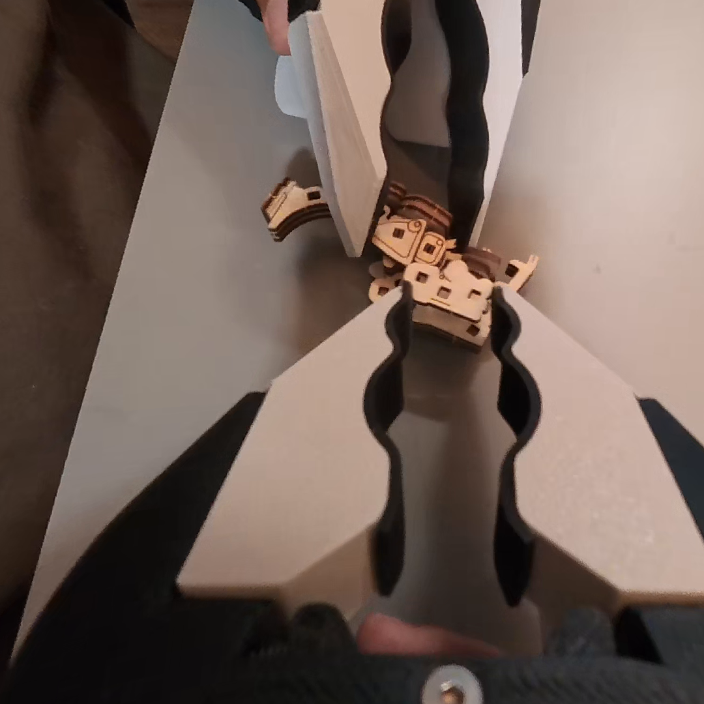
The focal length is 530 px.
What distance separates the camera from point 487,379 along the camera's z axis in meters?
0.171

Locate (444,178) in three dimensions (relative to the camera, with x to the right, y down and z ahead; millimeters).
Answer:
(38, -67, 198)

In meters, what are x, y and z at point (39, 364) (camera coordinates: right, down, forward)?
(-0.103, 0.004, 0.207)

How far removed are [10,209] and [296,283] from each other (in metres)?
0.102

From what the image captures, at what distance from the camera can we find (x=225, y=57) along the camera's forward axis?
241 mm

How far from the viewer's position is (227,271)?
0.207 m

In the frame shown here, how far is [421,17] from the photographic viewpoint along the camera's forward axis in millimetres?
179

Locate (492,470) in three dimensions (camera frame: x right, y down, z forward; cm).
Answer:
(4.6, 3.7, 16.2)

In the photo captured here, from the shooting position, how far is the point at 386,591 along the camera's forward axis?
0.081 meters

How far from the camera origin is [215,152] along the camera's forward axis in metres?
0.225

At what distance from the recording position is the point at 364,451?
0.273 ft

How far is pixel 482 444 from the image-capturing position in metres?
0.165

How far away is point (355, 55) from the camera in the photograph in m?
0.140
